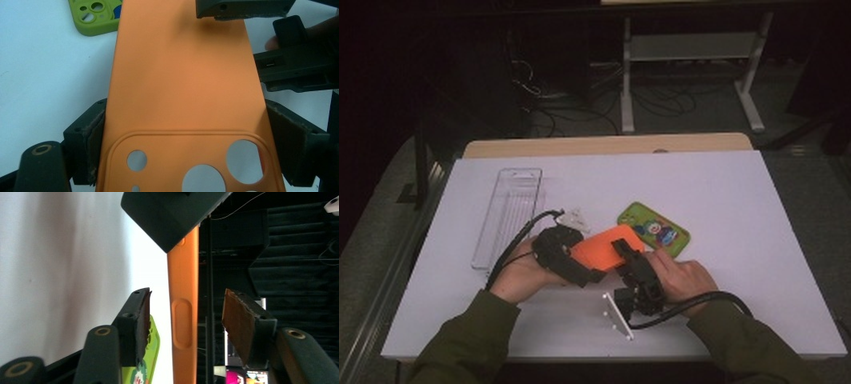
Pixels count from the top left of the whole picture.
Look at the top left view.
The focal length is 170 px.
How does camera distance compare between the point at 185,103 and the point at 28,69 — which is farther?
the point at 28,69

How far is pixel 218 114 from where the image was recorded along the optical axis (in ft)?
0.250

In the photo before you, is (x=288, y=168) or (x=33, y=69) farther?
(x=33, y=69)

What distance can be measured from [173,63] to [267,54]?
0.081m

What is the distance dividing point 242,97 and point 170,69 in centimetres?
3.6

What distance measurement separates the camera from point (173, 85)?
0.081m

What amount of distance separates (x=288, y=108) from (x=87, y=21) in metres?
0.235

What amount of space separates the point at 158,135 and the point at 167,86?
23 mm

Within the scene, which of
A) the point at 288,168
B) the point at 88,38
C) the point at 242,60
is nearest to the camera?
the point at 288,168

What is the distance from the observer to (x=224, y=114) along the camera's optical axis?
0.076 metres

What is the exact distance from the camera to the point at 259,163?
6.43 inches

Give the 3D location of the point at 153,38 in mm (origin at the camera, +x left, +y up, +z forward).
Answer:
(8, 30, 90)

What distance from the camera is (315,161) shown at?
6.0 centimetres

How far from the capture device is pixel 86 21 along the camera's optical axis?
18.1 cm

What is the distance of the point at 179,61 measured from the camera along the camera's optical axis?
86 millimetres

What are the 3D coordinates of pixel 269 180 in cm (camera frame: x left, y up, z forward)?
(-3.9, -3.2, 6.6)

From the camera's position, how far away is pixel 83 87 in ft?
0.551
